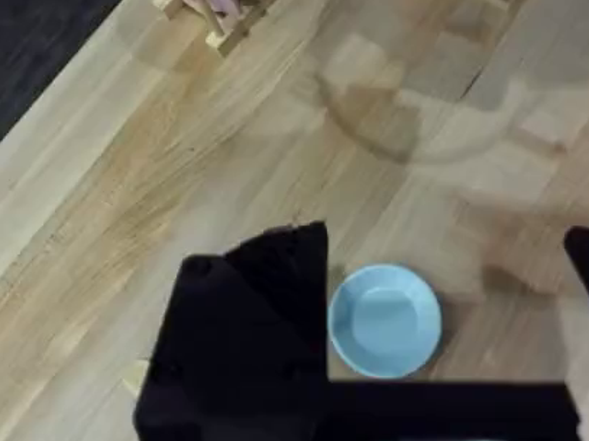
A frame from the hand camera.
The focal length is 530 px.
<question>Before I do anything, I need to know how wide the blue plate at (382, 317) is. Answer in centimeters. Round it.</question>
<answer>8 centimeters.</answer>
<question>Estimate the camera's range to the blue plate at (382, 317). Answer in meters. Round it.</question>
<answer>0.38 meters.</answer>
